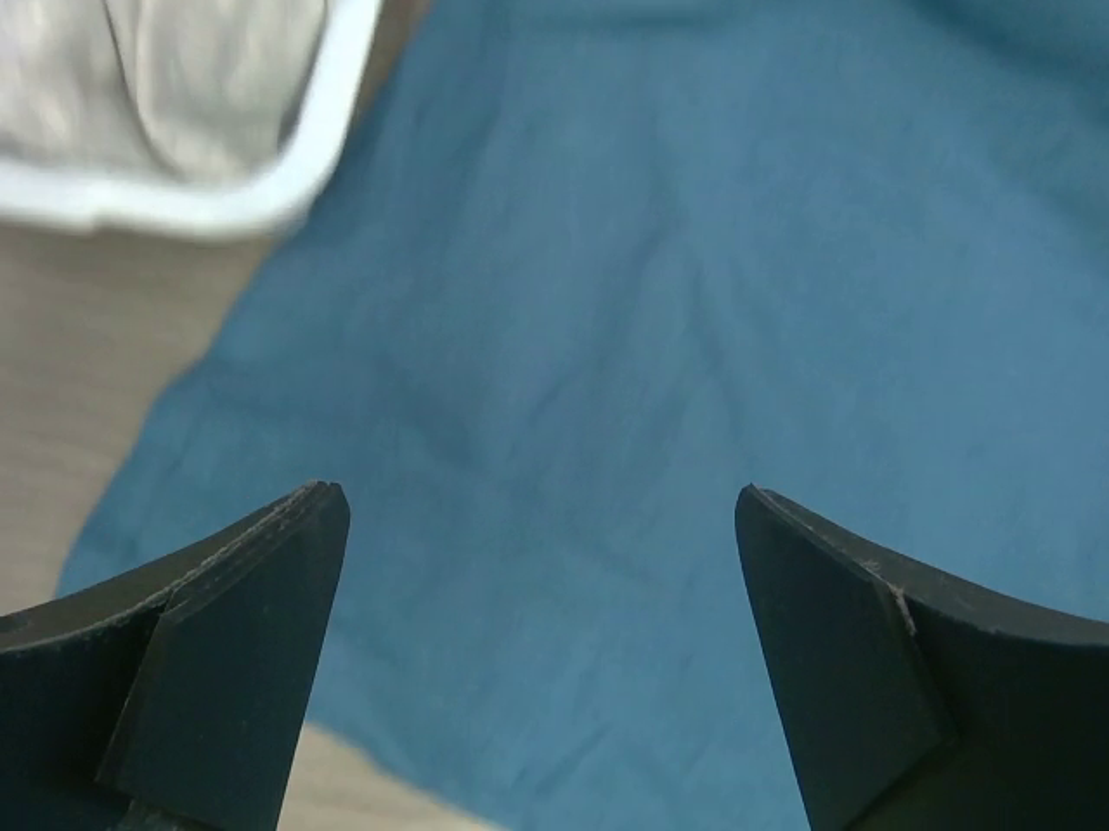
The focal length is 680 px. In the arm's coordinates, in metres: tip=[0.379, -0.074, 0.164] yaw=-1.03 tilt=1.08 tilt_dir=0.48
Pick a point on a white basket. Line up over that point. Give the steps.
White basket: pixel (47, 198)
Spot straight below the gripper: (505, 530)
Error right in the picture ≈ -0.132 m
Error up in the picture ≈ 0.085 m
Picture right, in the arm's axes = (cos(yaw), sin(yaw)) = (cos(-1.03), sin(-1.03)) = (0.515, -0.857)
Picture up, in the arm's axes = (-sin(yaw), cos(yaw)) = (0.857, 0.515)
Move = error right · picture right + error up · picture up = -0.132 · (0.515, -0.857) + 0.085 · (0.857, 0.515) = (0.005, 0.157) m
Goal = tip + move = (0.379, -0.074) + (0.005, 0.157) = (0.384, 0.083) m
Distance to move = √(0.005² + 0.157²) = 0.157 m
Lined up before moving (within 0.02 m)? 0.157 ≥ 0.02, so no
